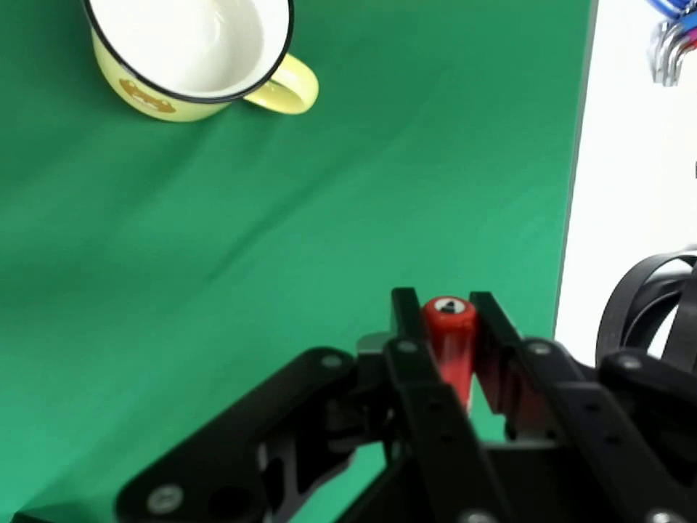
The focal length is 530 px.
<question>Camera distance of the spot at (270, 386)? Answer in cm. Round it. Leave out the unit.</question>
<answer>11</answer>
<question>Give the depth of the spot at (184, 322) relative to the camera. Answer in cm. Round it. Leave out the unit.</question>
<answer>34</answer>
<question>The spot at (482, 319) is how far from the spot at (184, 322)? Answer in cm. Round it. Leave out the unit.</question>
<answer>24</answer>
<question>What's the distance to the spot at (482, 319) from the camera position? Answer in cm. Round it. Leave out the unit.</question>
<answer>15</answer>
<question>Measure the straight-line distance from the spot at (356, 251) to the spot at (696, 82). Answer in cm. Round it. Leave out the unit.</question>
<answer>43</answer>
